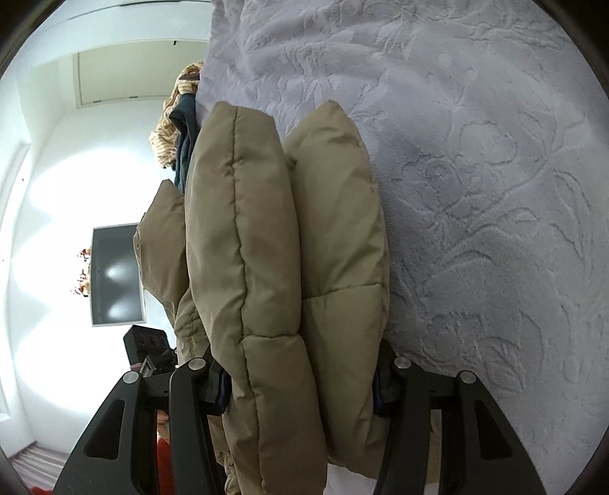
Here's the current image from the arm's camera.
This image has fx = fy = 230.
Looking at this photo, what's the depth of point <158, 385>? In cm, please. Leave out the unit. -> 7.0
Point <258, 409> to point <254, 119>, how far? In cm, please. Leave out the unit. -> 12.0
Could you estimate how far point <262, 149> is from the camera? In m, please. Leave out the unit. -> 0.091
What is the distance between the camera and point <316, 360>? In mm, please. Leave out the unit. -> 88
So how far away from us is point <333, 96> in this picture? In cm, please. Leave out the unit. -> 23.1
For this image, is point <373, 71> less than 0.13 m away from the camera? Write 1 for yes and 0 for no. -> 0
